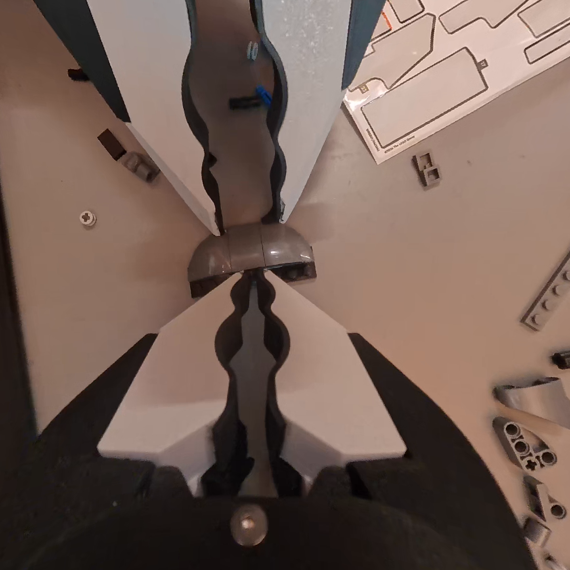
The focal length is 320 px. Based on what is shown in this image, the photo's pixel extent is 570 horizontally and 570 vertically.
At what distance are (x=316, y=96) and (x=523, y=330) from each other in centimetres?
14.0

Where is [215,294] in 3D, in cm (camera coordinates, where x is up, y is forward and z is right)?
(-0.4, 11.0, -2.5)

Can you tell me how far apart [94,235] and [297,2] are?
140 millimetres

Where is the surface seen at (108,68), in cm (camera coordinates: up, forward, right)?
(6.3, 9.2, -5.2)

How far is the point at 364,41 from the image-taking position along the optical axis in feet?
0.34

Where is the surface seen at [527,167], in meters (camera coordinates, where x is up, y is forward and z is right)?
(0.055, 0.170, 0.114)

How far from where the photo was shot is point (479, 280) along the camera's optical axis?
0.16m

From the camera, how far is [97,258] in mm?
165

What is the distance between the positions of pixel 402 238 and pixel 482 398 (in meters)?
0.08

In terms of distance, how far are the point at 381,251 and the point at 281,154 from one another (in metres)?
0.07

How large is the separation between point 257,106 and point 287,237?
75 millimetres

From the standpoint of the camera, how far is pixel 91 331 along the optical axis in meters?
0.16

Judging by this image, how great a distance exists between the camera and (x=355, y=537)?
1.86 inches

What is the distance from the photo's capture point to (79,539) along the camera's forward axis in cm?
4.2

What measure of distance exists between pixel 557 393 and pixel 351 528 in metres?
0.15

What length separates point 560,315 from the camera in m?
0.16

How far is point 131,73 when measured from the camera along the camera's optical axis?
94mm

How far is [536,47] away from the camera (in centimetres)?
17.3
